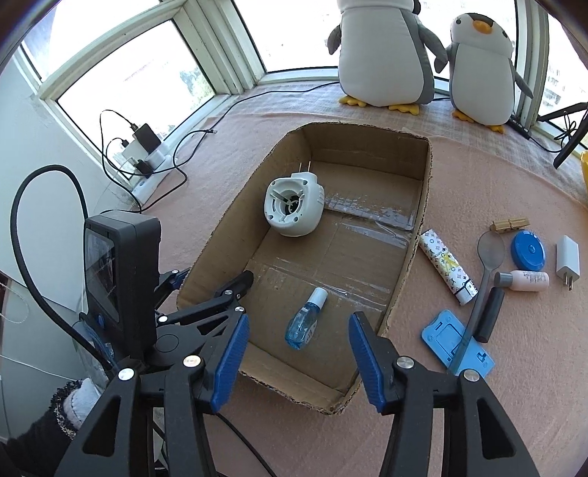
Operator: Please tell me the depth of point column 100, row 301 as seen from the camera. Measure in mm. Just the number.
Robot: 105
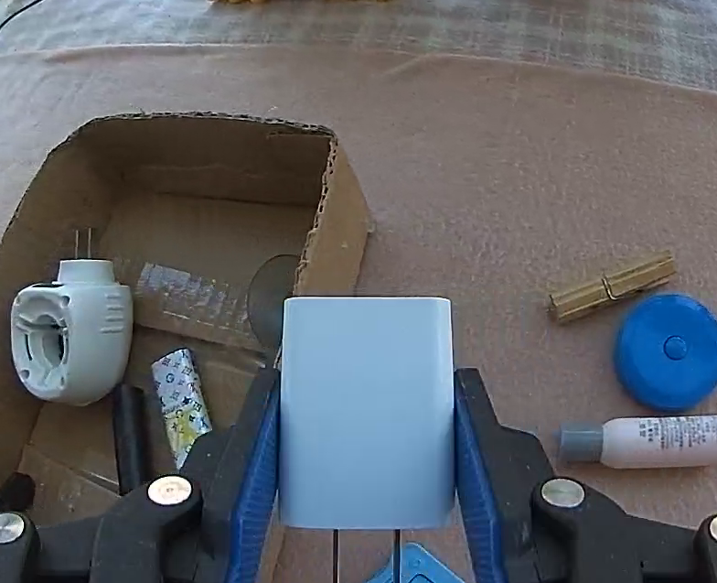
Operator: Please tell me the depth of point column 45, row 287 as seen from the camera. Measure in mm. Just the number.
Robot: 231
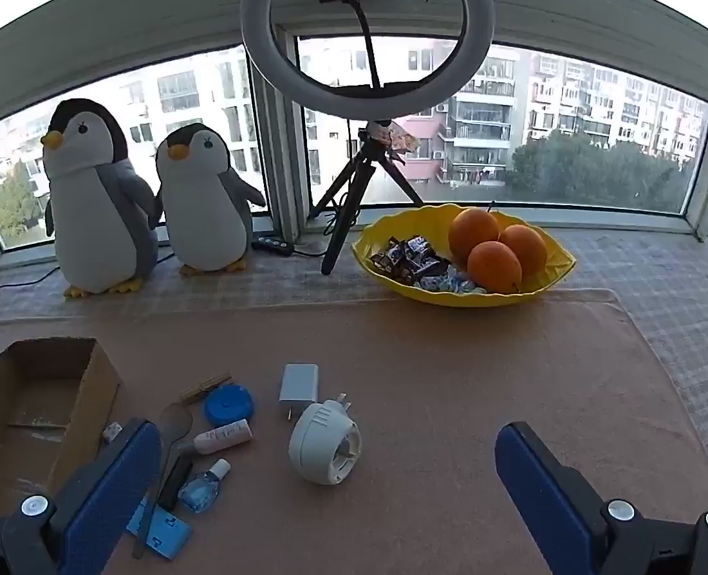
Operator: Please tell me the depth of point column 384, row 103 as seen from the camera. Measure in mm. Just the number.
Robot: 421
